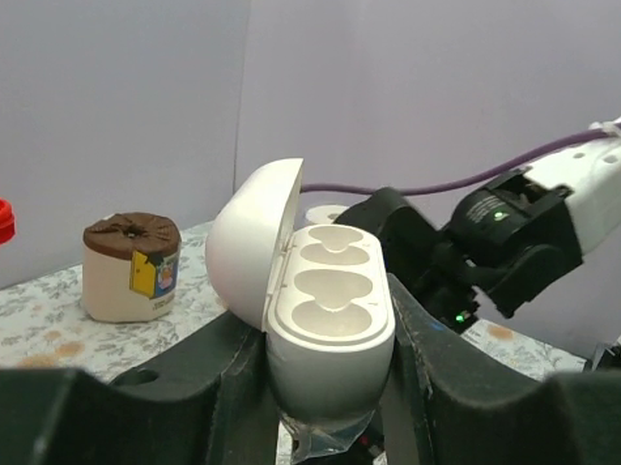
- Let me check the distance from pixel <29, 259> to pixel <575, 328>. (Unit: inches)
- 33.0 in.
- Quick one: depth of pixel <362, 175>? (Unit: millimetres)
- 919 mm.
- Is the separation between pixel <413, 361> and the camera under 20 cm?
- Yes.
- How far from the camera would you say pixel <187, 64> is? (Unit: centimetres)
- 89.9 cm.
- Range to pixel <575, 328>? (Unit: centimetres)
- 78.0 cm.
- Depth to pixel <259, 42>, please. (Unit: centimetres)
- 97.5 cm.
